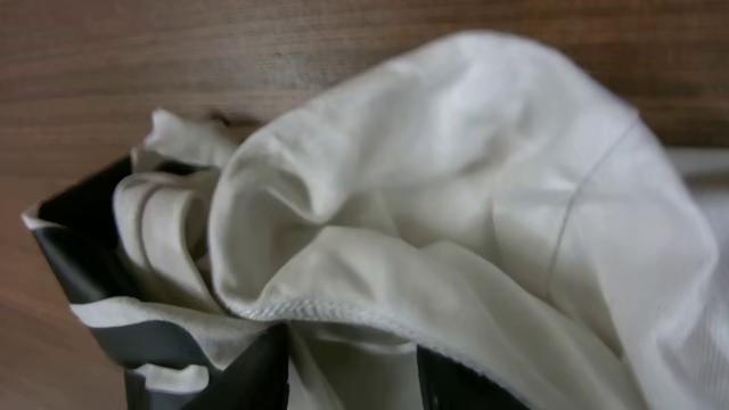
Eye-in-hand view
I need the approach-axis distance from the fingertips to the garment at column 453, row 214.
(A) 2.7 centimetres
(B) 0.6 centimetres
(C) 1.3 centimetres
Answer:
(A)
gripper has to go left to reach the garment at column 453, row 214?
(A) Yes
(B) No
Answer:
(B)
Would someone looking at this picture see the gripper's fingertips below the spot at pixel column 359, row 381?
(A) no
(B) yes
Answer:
(A)
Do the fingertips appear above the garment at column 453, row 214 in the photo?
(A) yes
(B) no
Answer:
(B)
